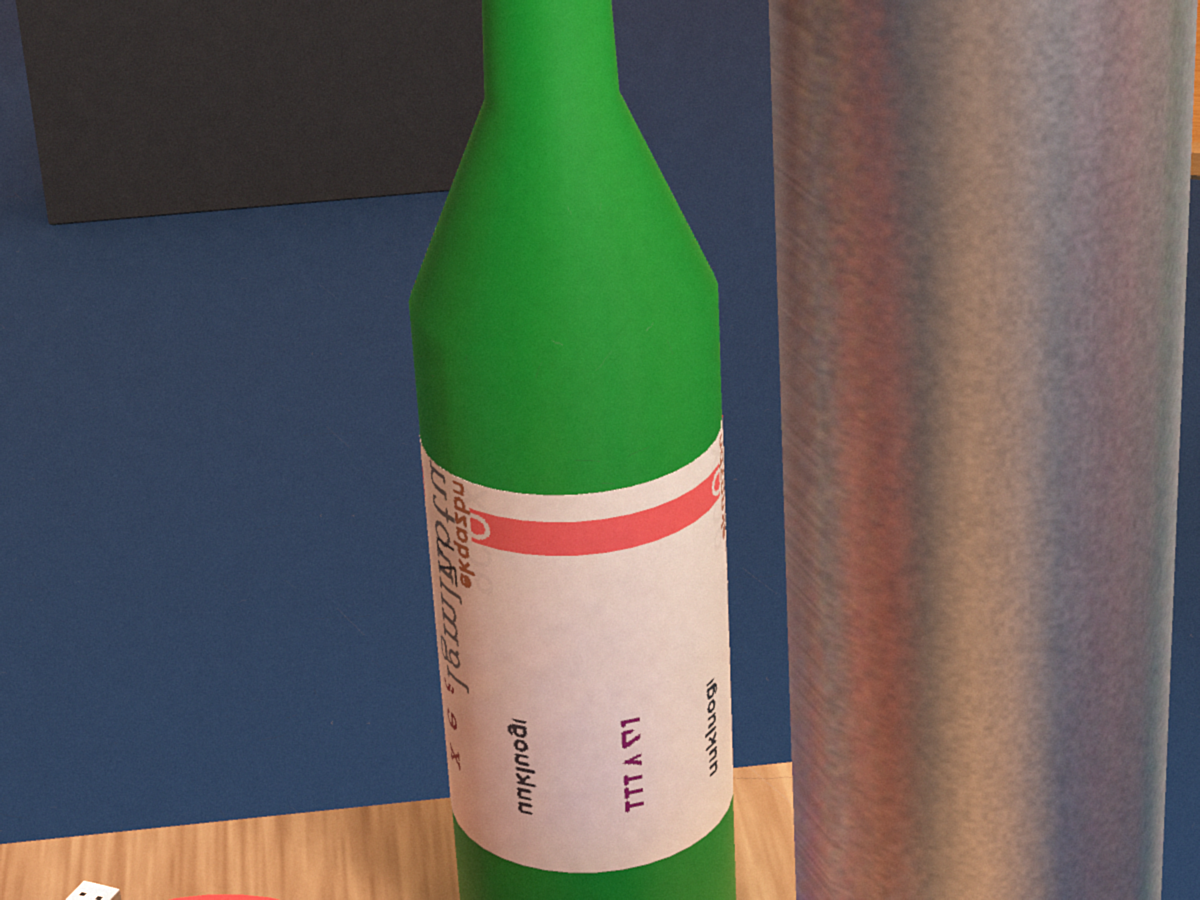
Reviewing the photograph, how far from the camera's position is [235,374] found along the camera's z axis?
2.899 m

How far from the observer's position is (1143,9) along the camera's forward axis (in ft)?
1.123

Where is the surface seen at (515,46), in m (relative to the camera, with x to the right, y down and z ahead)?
(-0.019, -0.093, 0.638)

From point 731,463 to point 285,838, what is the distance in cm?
188.0

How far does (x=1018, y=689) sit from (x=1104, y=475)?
0.033 metres

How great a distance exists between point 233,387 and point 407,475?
287 millimetres

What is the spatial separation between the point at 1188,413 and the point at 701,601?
2.096 m

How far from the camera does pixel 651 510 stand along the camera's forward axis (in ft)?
2.204

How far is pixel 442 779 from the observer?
221.0cm

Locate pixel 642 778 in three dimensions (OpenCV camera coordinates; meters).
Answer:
(0.011, 0.083, 0.704)

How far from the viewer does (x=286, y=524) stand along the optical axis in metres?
2.601

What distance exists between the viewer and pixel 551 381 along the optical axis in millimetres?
650

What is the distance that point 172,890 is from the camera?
0.784 metres

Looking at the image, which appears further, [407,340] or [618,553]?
[407,340]

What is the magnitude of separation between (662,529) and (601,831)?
0.086 meters

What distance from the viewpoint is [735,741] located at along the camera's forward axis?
223.8 centimetres

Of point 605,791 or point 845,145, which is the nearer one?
point 845,145

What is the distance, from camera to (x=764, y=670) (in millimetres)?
2332

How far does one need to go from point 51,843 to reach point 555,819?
179 mm

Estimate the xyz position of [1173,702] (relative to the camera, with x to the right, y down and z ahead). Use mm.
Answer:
(466, 205, 2259)

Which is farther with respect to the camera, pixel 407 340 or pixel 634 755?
pixel 407 340

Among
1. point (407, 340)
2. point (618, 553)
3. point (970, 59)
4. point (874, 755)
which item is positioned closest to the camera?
point (970, 59)

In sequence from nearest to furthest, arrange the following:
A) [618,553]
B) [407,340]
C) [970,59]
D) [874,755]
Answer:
[970,59] < [874,755] < [618,553] < [407,340]
